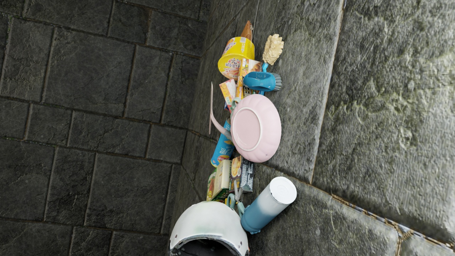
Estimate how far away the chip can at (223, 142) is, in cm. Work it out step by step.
Edges: (230, 124), (214, 167)
Real span across the line of sight ≈ 17.6 cm
Apparent span = √((230 - 214)² + (167 - 124)²) = 46 px
Focal length ≈ 330 px
Depth = focal length × real span / apparent span = 330 × 17.6 / 46 = 126.3 cm
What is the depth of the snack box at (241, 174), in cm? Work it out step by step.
Edges: (241, 155), (238, 189)
Real span across the line of sight ≈ 11.1 cm
Apparent span = √((241 - 238)² + (189 - 155)²) = 34 px
Depth = focal length × real span / apparent span = 330 × 11.1 / 34 = 107.7 cm
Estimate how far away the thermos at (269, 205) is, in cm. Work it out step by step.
Edges: (291, 181), (244, 229)
Real span across the line of sight ≈ 16.2 cm
Apparent span = √((291 - 244)² + (229 - 181)²) = 67 px
Depth = focal length × real span / apparent span = 330 × 16.2 / 67 = 79.8 cm
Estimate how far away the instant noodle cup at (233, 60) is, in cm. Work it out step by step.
Edges: (247, 38), (227, 78)
Real span across the line of sight ≈ 16.6 cm
Apparent span = √((247 - 227)² + (78 - 38)²) = 45 px
Depth = focal length × real span / apparent span = 330 × 16.6 / 45 = 121.7 cm
